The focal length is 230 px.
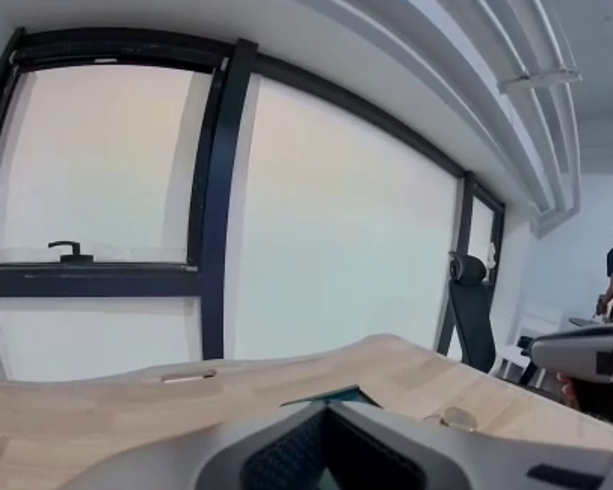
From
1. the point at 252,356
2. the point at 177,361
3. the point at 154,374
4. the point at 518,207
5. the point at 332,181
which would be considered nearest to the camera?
the point at 154,374

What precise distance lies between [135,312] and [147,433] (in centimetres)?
51.8

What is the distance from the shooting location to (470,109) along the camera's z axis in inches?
40.08

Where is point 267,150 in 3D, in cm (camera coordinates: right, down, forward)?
(-14.6, -36.5, 86.6)

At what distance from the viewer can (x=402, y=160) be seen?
122.8cm

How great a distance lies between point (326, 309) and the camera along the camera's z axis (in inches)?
39.69

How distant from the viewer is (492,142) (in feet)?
3.821

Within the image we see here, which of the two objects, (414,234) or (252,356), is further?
(414,234)

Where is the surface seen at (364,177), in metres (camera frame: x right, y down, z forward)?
(0.276, -0.336, 1.096)

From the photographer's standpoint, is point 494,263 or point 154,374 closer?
point 154,374

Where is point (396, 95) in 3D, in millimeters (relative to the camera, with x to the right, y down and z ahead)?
(385, -686, 929)

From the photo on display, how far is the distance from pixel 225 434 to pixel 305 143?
3.301 feet

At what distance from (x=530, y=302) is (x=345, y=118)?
2.350 m

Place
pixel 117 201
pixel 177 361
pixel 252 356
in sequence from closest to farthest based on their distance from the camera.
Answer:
pixel 117 201 < pixel 177 361 < pixel 252 356

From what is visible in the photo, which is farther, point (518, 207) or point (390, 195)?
point (518, 207)

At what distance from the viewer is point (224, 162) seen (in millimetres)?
704

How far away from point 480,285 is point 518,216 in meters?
1.462

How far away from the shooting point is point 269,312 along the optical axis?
0.876 meters

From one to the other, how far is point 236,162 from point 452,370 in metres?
0.953

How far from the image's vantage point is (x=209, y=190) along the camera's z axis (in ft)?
2.246

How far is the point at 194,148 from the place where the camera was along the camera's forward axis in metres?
0.727

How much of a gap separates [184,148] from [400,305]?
130.8cm

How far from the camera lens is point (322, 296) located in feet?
3.269
